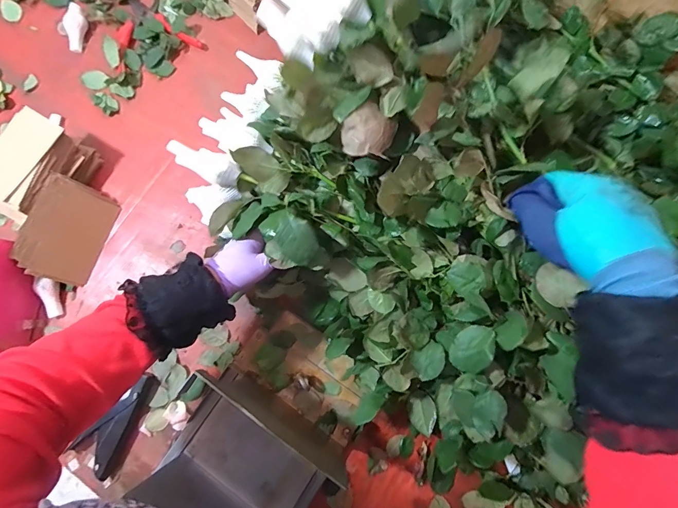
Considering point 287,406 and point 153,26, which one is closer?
point 287,406

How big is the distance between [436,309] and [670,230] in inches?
11.59

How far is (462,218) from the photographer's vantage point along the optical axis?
395 millimetres

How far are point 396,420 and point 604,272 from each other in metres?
0.392

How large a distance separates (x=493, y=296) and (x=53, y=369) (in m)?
0.429

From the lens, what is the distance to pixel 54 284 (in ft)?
1.926

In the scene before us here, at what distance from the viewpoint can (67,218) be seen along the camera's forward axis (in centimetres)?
57.2

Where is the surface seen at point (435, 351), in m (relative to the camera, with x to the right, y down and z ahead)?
(0.109, 0.110, 0.420)

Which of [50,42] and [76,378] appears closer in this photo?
[76,378]

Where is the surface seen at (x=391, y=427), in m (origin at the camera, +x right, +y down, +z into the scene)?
(0.079, 0.263, 0.565)

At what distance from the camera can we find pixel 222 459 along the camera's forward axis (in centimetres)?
54.3

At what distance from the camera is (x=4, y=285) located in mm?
553

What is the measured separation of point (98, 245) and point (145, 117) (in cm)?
24.7

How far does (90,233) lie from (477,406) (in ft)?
2.019

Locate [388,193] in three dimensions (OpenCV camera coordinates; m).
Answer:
(0.050, -0.060, 0.372)

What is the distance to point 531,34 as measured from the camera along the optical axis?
46.0 centimetres

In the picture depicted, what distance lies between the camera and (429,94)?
1.199ft

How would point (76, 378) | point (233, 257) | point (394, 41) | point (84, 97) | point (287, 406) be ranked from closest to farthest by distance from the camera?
point (76, 378) → point (394, 41) → point (233, 257) → point (287, 406) → point (84, 97)

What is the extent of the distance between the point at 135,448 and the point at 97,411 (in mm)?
237

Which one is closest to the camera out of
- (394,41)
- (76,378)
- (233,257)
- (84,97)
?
(76,378)

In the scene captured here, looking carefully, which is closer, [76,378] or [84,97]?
[76,378]

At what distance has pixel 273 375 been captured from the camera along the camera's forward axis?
21.74 inches

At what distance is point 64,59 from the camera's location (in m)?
0.684
